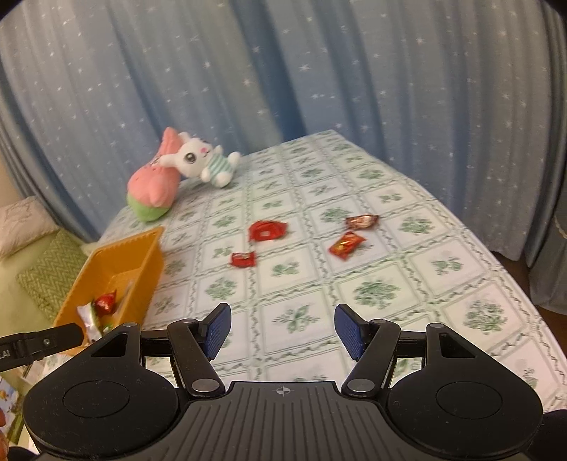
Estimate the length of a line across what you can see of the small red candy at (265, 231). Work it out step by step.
Actual size ≈ 6.2 cm
Edge pixels: (249, 231), (286, 231)
Size in the image = 286 - 249 = 37 px
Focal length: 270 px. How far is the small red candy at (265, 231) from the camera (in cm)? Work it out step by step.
Distance = focal length × actual size / size in the image = 270 × 6.2 / 37 = 45.2 cm
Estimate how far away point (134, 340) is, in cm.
7.2
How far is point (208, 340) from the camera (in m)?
0.09
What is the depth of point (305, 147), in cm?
70.7
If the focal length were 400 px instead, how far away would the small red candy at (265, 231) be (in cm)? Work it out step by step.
Distance = focal length × actual size / size in the image = 400 × 6.2 / 37 = 67.0 cm
